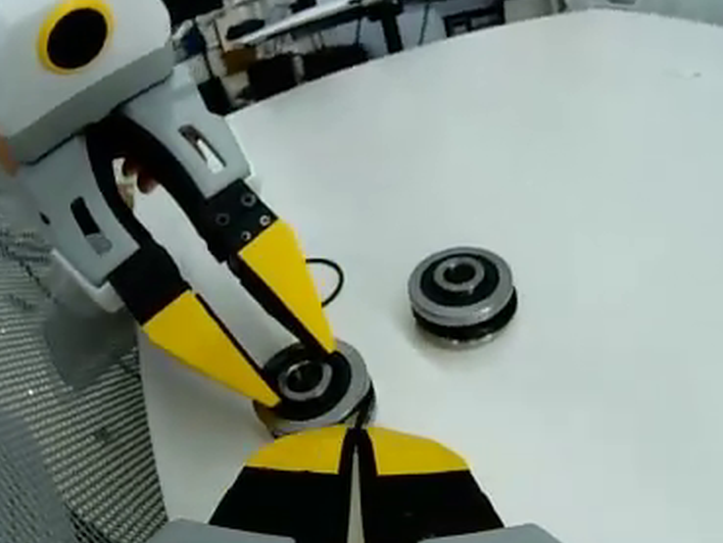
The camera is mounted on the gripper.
The distance from the camera to point (x=285, y=128) is 43.7 centimeters.
From the viewpoint, point (x=224, y=179) is farther than point (x=408, y=485) by approximately 5.9 centimeters.
In camera coordinates, point (x=530, y=100) has a depth of 33.7 centimeters.
The camera is separated from point (x=240, y=169) by 14.1 centimeters.
As for point (x=75, y=16) and point (x=696, y=208), the farther away is point (x=696, y=208).
